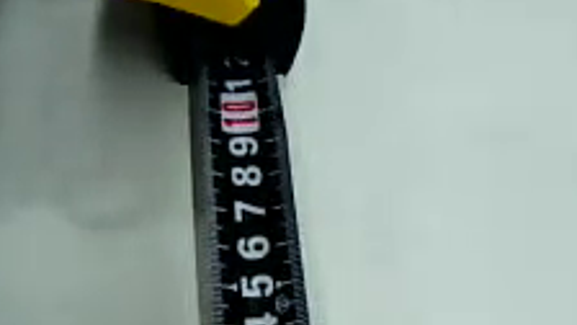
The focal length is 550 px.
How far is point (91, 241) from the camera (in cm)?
15.0
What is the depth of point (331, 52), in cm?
17.3
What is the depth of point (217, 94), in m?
0.15
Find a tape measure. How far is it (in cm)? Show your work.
Pixel: (251, 266)
Opposite edges: (199, 286), (302, 277)
Size in the image = √((302 − 199)² + (286 − 277)²) = 103 px
Actual size ≈ 2.5 cm
Distance from the camera = focal length × actual size / size in the image = 550 × 2.5 / 103 = 13.3 cm
